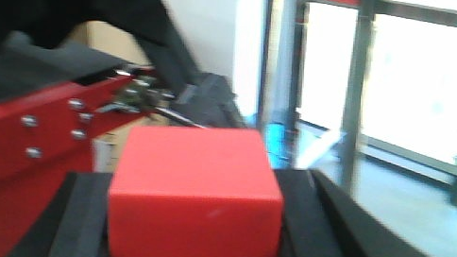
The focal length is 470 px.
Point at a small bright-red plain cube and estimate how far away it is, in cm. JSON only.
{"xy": [194, 212], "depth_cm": 8.3}
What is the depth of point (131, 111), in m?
0.842
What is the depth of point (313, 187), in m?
0.097
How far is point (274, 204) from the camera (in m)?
0.084
